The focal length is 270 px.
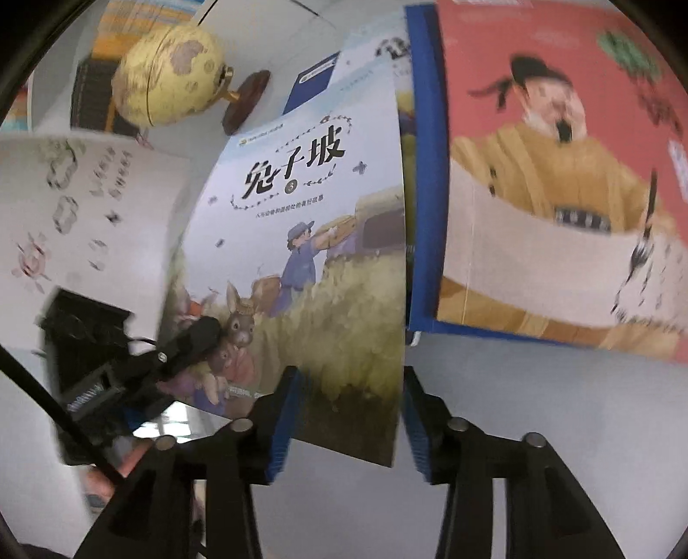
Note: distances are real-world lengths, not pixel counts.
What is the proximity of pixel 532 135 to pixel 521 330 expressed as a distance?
0.238ft

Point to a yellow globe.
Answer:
(169, 76)

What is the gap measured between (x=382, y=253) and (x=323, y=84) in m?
0.166

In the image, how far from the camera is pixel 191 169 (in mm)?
615

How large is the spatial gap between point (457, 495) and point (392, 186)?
11.5 centimetres

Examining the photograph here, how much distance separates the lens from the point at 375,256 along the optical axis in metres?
0.111

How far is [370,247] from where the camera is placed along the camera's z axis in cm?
11.3

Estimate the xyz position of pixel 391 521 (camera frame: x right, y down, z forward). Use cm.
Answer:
(2.7, 13.4, 10.3)

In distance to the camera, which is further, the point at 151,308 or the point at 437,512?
the point at 151,308

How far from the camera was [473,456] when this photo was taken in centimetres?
5.7

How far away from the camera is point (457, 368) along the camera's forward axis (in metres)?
0.101

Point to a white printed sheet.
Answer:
[74,206]

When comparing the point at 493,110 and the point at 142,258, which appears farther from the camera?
the point at 142,258

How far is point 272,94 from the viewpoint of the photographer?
30.0cm

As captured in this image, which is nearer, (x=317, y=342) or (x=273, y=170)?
(x=317, y=342)

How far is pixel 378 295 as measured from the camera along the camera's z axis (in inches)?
4.20

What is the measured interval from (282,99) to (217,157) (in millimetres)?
225

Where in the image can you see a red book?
(560, 171)

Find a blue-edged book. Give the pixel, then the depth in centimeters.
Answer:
[424,171], 10.0 centimeters

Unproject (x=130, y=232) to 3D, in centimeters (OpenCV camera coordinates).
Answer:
(-134.6, -33.4, 128.2)

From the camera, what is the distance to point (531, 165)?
0.072 metres
